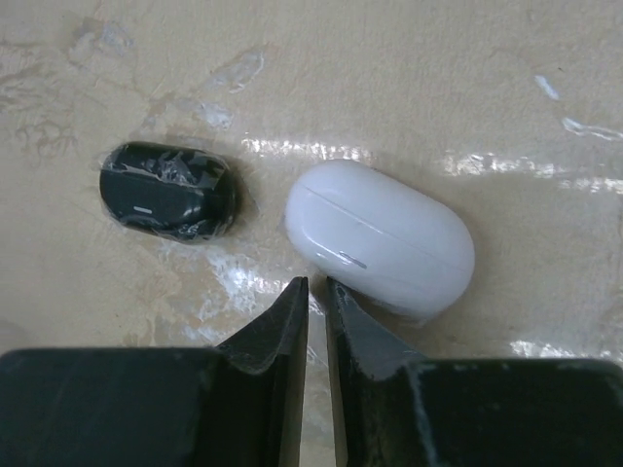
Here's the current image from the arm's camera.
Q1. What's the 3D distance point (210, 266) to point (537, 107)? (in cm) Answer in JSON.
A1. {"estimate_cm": 14.2}

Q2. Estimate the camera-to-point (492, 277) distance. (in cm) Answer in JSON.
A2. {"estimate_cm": 13.0}

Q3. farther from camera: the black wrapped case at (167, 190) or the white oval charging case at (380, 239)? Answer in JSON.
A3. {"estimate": "black wrapped case"}

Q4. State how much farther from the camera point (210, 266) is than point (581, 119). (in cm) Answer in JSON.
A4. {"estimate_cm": 5.9}

